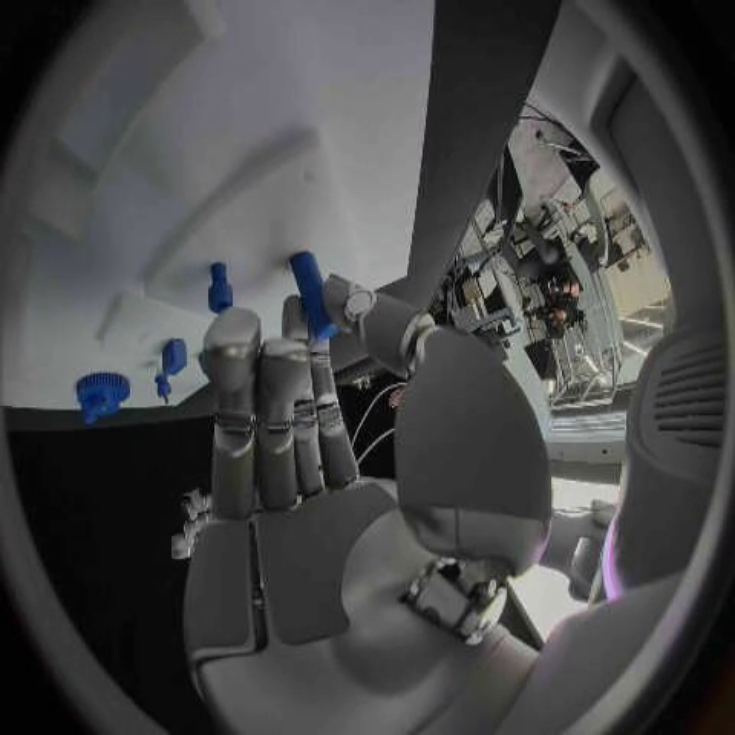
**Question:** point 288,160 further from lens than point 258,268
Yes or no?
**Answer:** No

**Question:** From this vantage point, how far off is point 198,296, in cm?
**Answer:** 10.4 centimeters or so.

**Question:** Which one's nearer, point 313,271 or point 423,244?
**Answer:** I'd say point 313,271.

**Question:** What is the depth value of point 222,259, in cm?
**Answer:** Close to 9.1 centimeters.

